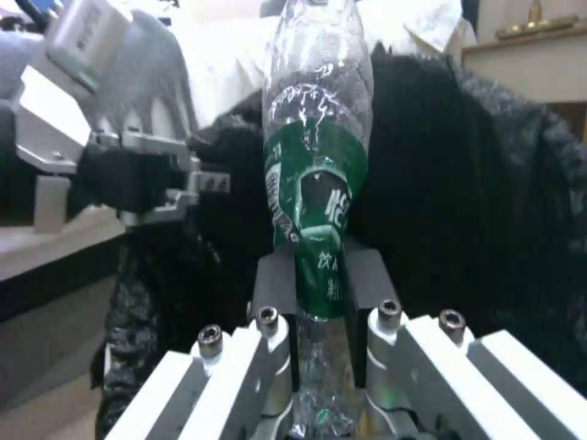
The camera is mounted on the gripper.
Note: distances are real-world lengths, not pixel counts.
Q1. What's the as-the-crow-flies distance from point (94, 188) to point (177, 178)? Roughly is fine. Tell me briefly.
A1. Around 5 centimeters, point to point.

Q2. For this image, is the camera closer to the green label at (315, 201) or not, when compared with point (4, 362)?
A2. yes

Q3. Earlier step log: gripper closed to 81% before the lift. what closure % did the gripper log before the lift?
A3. 81%

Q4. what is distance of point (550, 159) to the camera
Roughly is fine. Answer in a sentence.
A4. That's 16 centimeters.

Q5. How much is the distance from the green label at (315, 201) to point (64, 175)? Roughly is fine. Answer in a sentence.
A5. The distance is about 13 centimeters.

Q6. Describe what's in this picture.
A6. A gripper with grey and white jaws holds a clear plastic bottle with a green label in front of a black plastic bag, with another piece of robotic hardware on the left.

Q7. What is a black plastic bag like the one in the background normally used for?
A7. It's normally used for collecting and holding trash.

